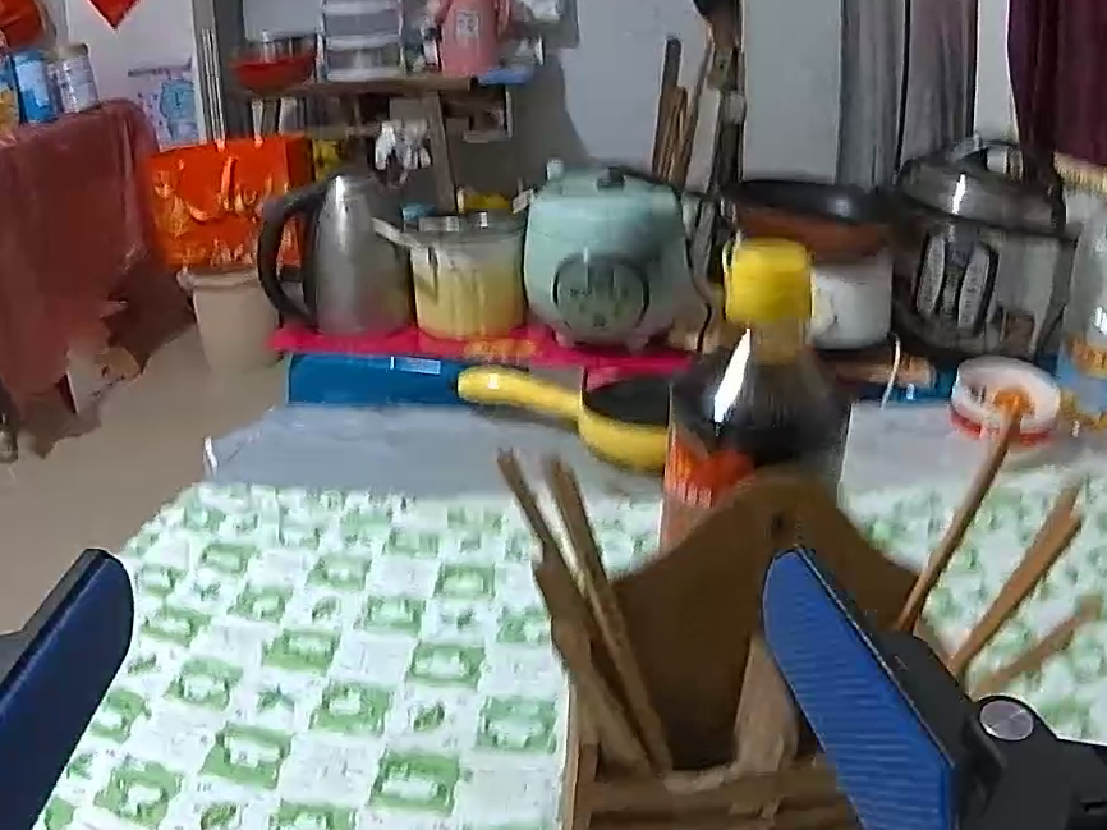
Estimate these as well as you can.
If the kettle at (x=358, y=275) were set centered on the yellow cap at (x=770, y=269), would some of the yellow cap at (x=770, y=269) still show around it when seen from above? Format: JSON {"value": "no"}
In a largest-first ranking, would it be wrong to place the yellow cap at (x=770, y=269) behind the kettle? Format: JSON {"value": "no"}
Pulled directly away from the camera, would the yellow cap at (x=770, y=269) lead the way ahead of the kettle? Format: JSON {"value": "no"}
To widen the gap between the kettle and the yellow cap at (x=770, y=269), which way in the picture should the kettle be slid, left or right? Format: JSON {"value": "left"}
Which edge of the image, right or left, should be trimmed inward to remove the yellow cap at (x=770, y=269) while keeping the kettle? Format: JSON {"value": "right"}
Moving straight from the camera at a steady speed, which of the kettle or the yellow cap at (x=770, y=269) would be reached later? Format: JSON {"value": "the kettle"}
